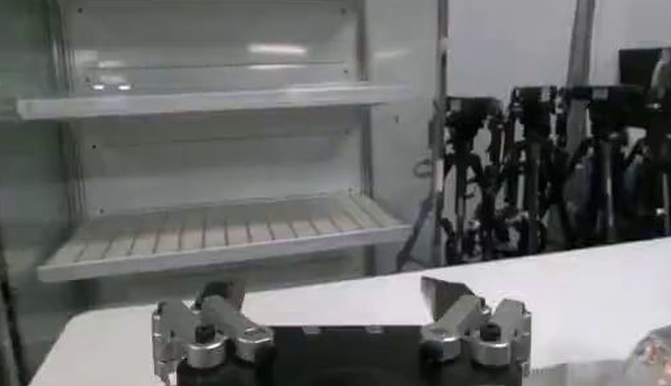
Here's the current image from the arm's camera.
point 241,182 depth from viewpoint ... 138 cm.
depth to point 352,148 ... 145 cm.
point 382,93 z distance from camera ... 106 cm.
point 123,81 camera distance ... 122 cm.
point 228,30 range from camera ... 128 cm.
point 28,369 range from camera ... 90 cm.
